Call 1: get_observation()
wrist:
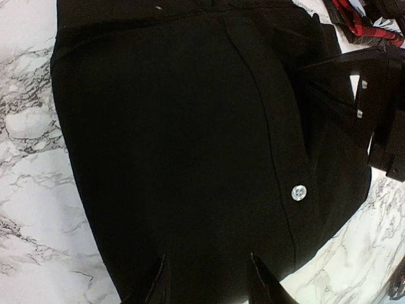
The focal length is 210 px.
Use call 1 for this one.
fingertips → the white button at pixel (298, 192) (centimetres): 9
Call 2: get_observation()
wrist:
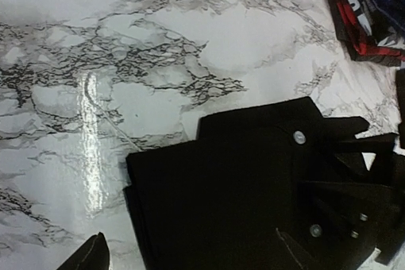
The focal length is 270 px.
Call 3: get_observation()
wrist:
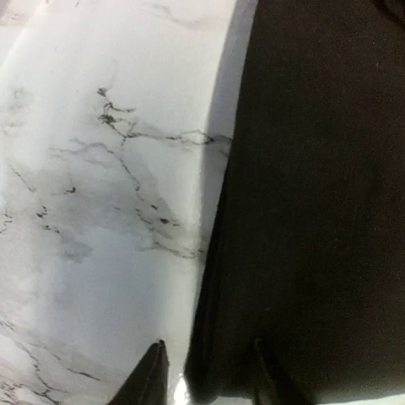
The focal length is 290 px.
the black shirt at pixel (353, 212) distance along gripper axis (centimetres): 2
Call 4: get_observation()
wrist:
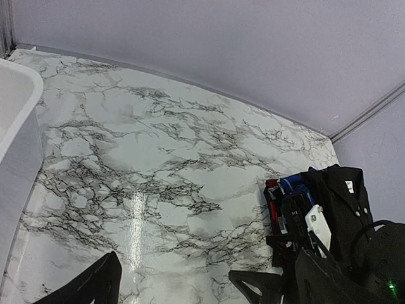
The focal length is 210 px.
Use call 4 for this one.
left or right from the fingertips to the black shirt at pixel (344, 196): right
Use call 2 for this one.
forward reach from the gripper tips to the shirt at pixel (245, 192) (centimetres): 9
